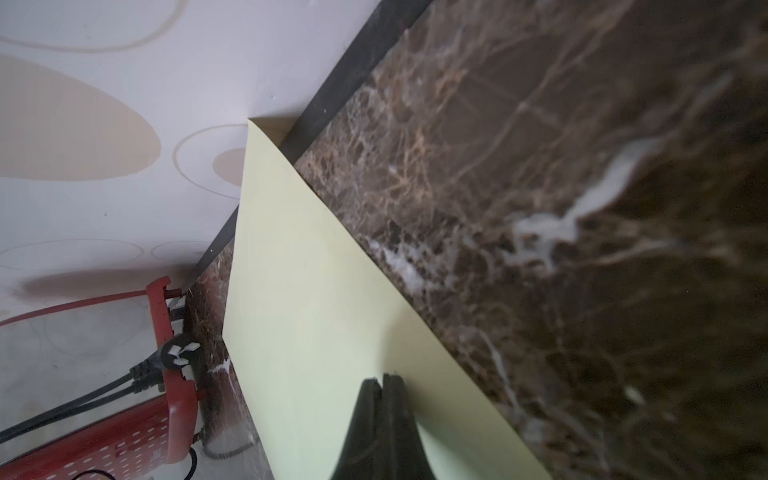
- finger-to-paper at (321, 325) gap (cm): 4.4
